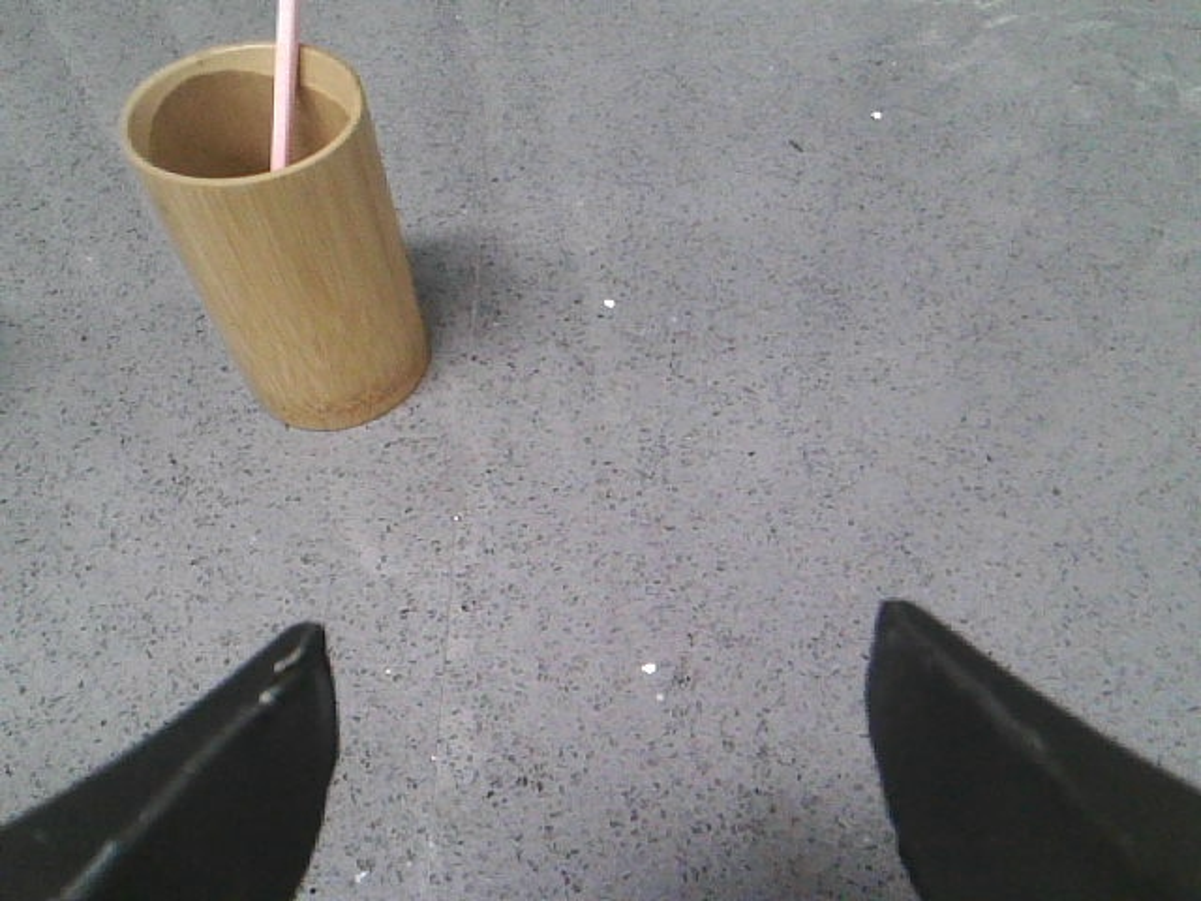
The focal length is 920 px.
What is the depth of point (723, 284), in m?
0.441
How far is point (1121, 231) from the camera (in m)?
0.456
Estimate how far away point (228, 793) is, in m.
0.083
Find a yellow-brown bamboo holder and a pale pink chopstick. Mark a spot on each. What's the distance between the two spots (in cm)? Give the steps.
Yellow-brown bamboo holder: at (293, 248), depth ≈ 31.0 cm
Pale pink chopstick: at (286, 76), depth ≈ 32.7 cm
Difference across the image ≈ 6.4 cm
Depth difference = 32.7 - 31.0 = 1.7 cm
Total distance = sqrt(difference across the image^2 + depth difference^2) = sqrt(6.4^2 + 1.7^2) = 6.6 cm
